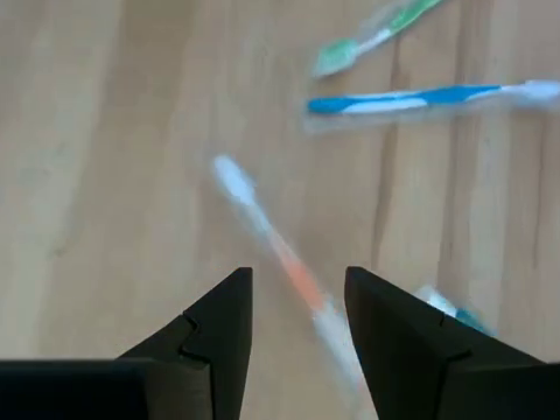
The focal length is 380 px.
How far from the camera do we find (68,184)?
0.22 meters

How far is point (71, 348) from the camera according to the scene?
0.21 m

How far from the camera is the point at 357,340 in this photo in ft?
0.32

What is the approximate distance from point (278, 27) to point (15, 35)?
0.555 ft

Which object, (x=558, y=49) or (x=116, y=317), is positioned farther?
(x=558, y=49)

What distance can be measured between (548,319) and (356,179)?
0.16 meters

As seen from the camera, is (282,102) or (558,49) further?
(558,49)

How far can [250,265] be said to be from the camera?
0.23 meters

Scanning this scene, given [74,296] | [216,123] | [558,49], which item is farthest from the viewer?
[558,49]

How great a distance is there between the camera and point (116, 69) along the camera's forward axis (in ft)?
0.78

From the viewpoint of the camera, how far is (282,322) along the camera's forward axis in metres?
0.23

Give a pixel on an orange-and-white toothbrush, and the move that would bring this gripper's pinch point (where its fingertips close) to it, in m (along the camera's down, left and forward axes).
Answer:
(301, 280), offset (0.023, -0.008, 0.123)

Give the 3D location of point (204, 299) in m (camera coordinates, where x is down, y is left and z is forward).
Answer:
(0.020, 0.017, 0.082)

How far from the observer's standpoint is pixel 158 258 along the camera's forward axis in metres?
0.22

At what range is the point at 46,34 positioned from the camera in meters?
0.23

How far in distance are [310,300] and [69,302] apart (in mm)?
141

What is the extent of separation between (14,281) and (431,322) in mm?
226

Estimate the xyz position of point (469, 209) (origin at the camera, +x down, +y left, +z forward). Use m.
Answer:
(0.000, -0.129, 0.263)
